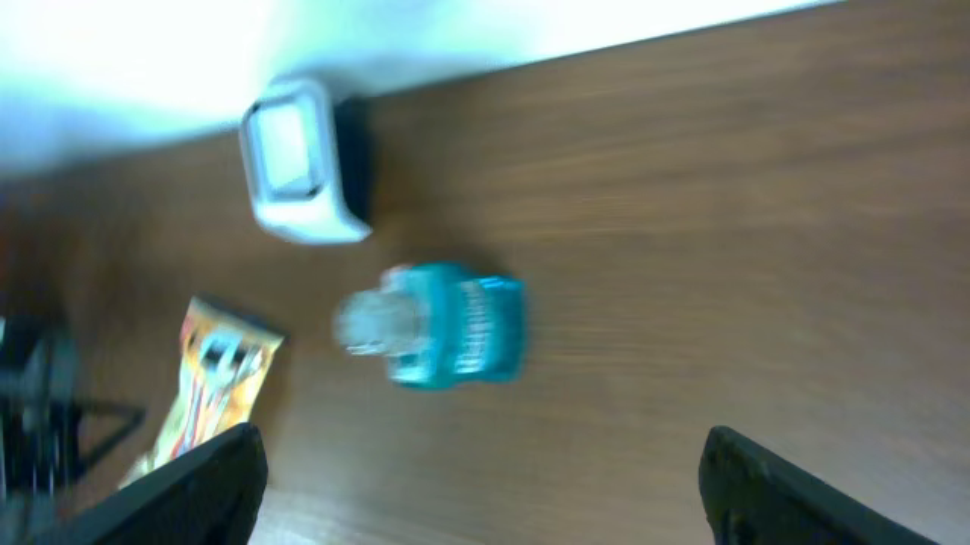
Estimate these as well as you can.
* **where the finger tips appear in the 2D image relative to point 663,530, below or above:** Above
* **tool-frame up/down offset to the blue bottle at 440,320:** Down 68 mm
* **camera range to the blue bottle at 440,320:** 276 mm
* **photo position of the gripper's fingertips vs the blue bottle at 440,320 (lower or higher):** Lower
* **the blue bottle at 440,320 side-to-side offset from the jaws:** Left 24 mm
